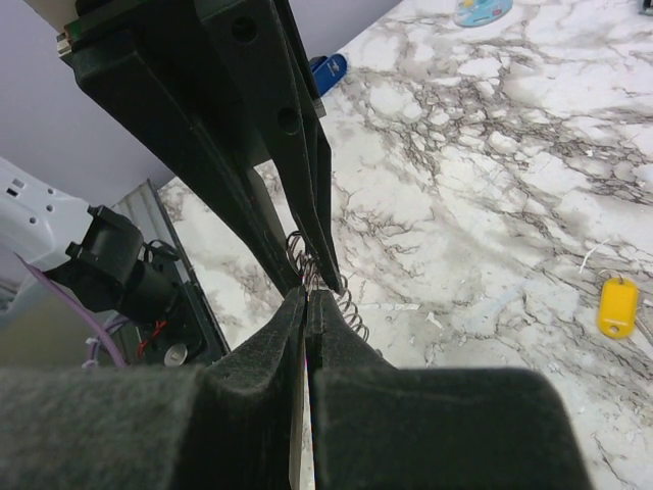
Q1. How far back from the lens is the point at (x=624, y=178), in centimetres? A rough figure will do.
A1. about 35 centimetres

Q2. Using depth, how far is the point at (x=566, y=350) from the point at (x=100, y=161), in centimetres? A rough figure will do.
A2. about 68 centimetres

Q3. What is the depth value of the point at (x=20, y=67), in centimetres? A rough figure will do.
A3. about 53 centimetres

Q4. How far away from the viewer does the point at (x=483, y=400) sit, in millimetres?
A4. about 32 millimetres

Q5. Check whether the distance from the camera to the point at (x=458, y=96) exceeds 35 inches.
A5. no

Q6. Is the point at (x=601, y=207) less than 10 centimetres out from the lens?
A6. no

